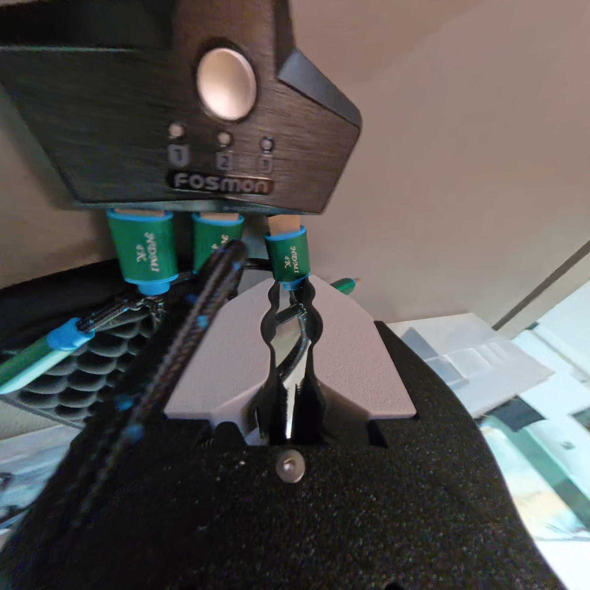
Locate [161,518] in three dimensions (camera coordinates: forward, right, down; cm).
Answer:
(4.3, -2.3, 3.9)

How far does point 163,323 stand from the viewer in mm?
85

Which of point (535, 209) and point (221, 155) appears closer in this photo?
point (221, 155)

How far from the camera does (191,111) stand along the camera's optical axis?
0.06 meters

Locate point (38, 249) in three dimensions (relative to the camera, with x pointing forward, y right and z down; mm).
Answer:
(97, -101, -18)

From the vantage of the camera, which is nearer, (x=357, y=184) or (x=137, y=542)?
(x=137, y=542)

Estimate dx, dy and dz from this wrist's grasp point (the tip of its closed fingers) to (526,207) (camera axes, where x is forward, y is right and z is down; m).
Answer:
(0.061, 0.194, -0.064)

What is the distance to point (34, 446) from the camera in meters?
1.37

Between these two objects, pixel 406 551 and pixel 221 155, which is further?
pixel 221 155

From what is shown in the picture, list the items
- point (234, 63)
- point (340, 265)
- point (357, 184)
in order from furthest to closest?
point (340, 265) > point (357, 184) > point (234, 63)

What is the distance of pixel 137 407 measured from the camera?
0.210ft

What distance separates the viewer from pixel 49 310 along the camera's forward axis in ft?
0.34

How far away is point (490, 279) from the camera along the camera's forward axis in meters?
0.29

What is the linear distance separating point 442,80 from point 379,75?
0.107ft

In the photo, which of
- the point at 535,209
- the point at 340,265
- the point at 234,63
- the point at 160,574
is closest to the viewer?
the point at 160,574

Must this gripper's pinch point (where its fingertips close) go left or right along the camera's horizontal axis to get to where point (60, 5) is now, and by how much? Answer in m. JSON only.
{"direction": "left", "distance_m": 0.043}

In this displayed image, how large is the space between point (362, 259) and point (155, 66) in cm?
14.6

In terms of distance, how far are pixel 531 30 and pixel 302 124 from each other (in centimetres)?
12.1

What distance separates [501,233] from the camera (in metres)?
0.22

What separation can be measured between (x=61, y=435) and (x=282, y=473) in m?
0.33

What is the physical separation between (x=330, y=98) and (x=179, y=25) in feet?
0.14

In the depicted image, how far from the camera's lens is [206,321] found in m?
0.09

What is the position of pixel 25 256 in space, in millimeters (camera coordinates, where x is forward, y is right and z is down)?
(98, -106, -15)

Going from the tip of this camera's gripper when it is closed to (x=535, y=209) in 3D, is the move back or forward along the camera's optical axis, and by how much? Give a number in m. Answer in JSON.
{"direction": "forward", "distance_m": 0.069}

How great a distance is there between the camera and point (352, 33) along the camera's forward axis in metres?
0.09

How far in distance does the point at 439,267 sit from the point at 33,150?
260 millimetres

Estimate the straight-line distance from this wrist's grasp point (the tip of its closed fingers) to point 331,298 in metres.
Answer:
0.04
